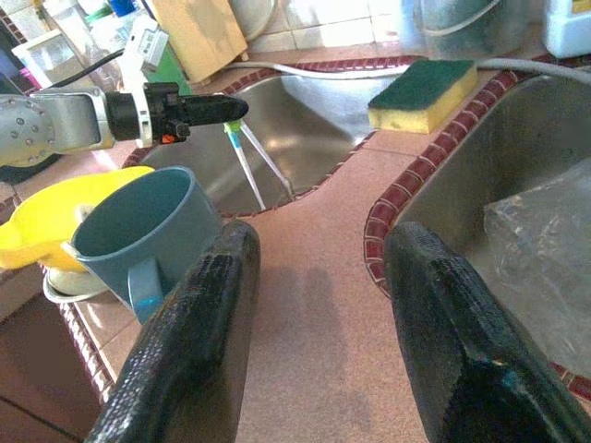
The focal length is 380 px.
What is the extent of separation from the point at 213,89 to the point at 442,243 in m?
0.71

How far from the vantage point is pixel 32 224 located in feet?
1.05

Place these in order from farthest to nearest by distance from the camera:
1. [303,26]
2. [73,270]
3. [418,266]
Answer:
[303,26], [73,270], [418,266]

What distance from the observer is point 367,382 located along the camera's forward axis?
0.615 feet

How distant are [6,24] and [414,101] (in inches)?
49.21

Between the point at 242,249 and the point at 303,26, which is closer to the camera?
the point at 242,249

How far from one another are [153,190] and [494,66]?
0.35 metres

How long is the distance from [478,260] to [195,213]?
29.8 cm

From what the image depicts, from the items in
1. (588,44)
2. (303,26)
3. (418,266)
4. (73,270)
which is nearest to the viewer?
(418,266)

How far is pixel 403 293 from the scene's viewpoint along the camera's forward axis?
3.41 inches

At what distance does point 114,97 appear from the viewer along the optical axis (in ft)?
1.11

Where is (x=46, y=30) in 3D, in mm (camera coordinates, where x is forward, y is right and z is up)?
(1071, -726, 542)

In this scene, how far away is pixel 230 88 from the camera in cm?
70.6

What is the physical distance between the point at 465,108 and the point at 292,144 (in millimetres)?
434

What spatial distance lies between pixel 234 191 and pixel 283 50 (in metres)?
0.31

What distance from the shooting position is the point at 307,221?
1.001ft

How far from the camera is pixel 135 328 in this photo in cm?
28.4

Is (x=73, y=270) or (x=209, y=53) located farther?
(x=209, y=53)

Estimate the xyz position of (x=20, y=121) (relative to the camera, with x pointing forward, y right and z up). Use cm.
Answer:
(28.7, -21.5, 7.5)

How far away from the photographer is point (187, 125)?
37.0cm

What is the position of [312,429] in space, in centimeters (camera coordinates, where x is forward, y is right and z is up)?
(17.9, 0.8, -10.3)

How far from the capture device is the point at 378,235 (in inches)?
10.61
